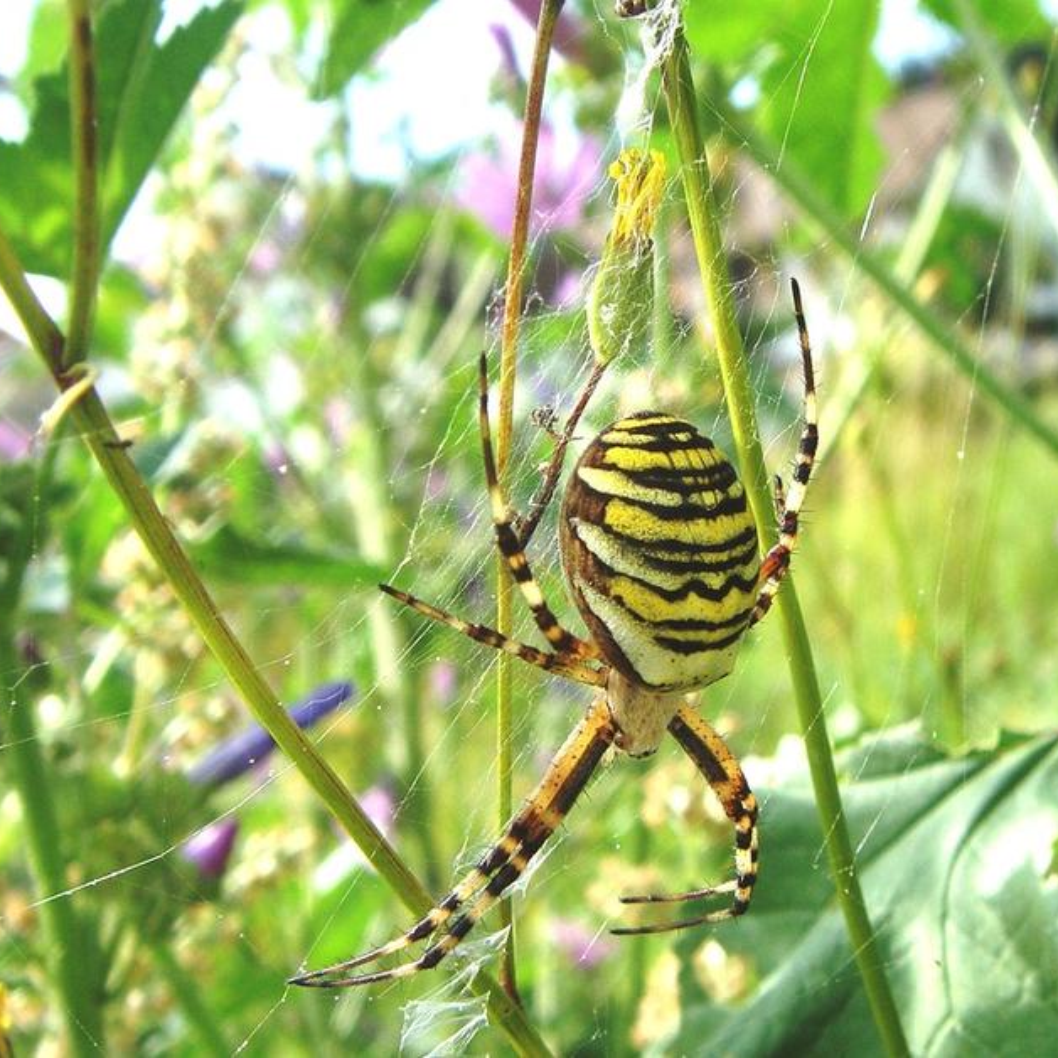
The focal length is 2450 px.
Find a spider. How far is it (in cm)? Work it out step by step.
Position in the image: (637, 632)
Endpoints: (432, 966), (796, 285)
Size in pixels = √((796 − 432)² + (966 − 285)²) = 772 px
Physical size ≈ 3.8 cm
Depth = focal length × physical size / size in pixels = 2450 × 3.8 / 772 = 12.1 cm
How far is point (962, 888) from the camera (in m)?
0.126
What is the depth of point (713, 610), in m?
0.120
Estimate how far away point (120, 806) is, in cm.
14.2
